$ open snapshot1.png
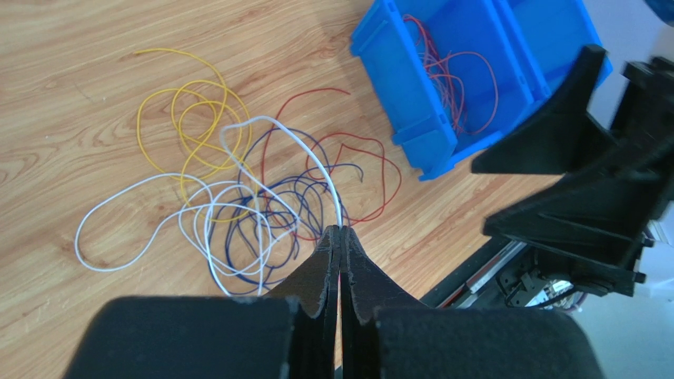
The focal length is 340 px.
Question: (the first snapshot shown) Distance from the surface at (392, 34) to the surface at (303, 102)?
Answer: Approximately 137 mm.

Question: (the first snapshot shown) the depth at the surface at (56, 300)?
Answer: Approximately 336 mm.

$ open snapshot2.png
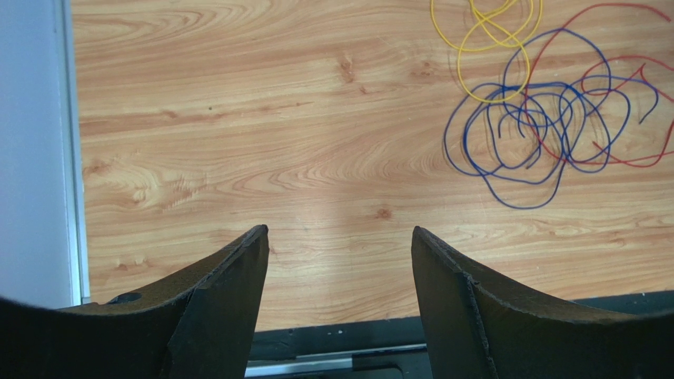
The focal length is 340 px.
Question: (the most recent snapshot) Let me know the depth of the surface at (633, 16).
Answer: Approximately 384 mm.

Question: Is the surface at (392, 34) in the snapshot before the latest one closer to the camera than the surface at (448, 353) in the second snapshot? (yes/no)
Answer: No.

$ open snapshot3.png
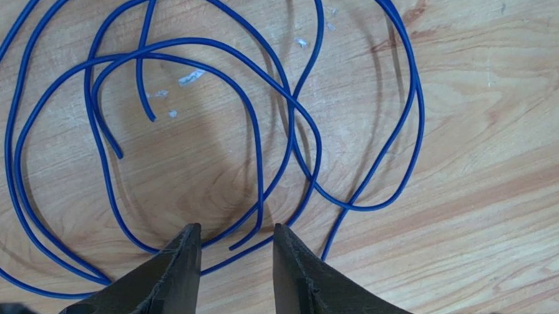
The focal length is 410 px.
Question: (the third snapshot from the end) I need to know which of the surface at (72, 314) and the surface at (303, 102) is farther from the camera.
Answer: The surface at (303, 102).

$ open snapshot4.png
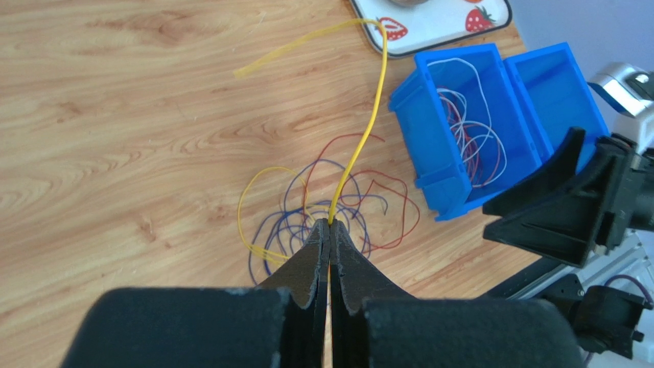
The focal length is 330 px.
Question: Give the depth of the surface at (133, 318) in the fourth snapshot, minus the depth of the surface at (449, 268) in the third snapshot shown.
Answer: -154 mm.

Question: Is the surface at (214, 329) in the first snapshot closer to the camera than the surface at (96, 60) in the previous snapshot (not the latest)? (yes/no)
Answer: Yes.

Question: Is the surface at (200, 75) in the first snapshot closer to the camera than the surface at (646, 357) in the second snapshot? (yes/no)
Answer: No.

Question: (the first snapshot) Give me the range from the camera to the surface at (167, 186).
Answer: Approximately 379 mm.

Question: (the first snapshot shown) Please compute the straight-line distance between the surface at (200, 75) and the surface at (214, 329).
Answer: Approximately 429 mm.

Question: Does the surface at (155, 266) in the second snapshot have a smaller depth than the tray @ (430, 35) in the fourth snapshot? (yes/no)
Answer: Yes.

